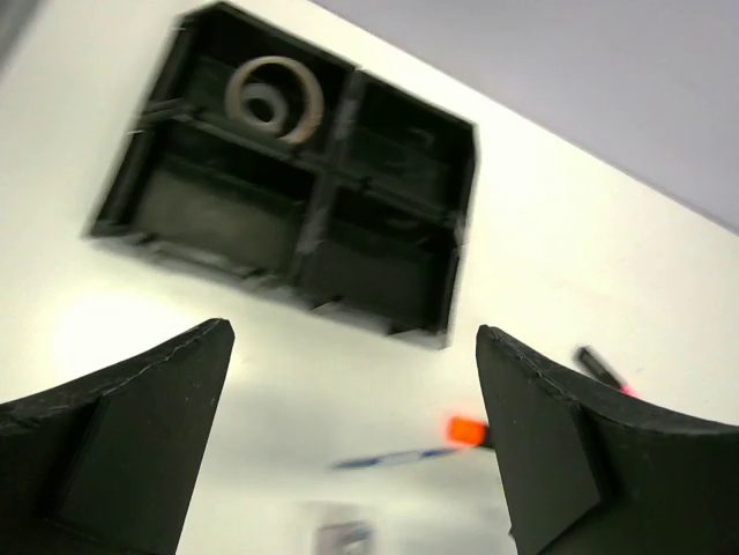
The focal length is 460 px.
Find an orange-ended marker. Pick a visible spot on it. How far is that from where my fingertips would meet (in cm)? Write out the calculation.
Where the fingertips would meet: pixel (350, 332), depth ≈ 14.9 cm
Orange-ended marker: pixel (463, 430), depth ≈ 49.4 cm
Forward = object depth − fingertip depth = 49.4 − 14.9 = 34.5 cm
Right of the fingertips ≈ 10.9 cm
Down from the fingertips ≈ 14.5 cm
Distance = √(forward² + right² + down²) = √(34.5² + 10.9² + 14.5²) = 39.0 cm
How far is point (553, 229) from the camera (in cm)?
61.0
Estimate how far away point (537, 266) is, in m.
0.587
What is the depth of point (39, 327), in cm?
37.7
